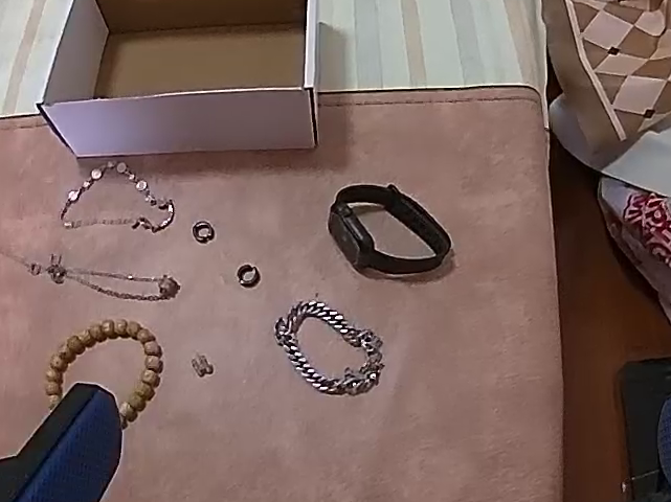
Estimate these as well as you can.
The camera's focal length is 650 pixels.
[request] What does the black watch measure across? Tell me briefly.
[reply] Probably around 70mm.
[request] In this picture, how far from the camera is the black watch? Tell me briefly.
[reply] Approximately 383mm.
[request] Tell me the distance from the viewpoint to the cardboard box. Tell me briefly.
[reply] Maybe 469mm.
